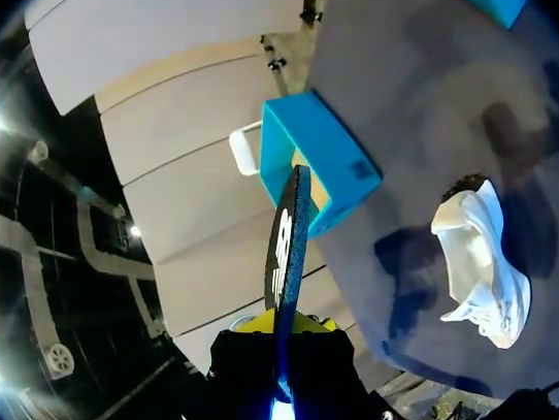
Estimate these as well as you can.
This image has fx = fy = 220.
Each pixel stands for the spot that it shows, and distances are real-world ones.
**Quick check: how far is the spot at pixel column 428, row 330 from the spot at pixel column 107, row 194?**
~6.22 meters.

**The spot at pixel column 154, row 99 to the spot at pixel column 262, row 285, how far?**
~1.97 meters.

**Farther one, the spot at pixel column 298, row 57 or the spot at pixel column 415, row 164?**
The spot at pixel column 298, row 57.

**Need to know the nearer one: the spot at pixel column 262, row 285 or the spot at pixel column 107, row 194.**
The spot at pixel column 262, row 285.

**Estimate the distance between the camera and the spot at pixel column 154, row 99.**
~1.64 meters.

